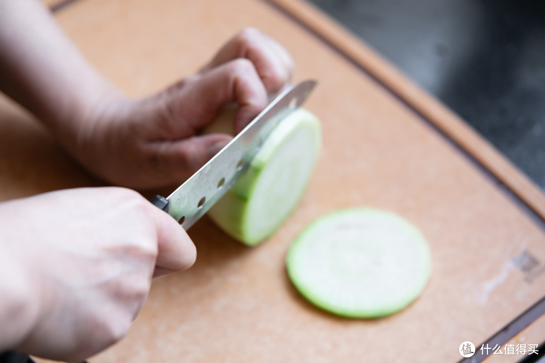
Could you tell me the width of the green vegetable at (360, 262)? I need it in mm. Around 84 mm, I'd say.
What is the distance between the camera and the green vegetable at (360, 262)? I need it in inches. About 17.6 in from the camera.
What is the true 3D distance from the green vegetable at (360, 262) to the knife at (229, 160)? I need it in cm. That's roughly 11.0 cm.
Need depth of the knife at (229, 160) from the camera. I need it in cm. That's 38.8 cm.
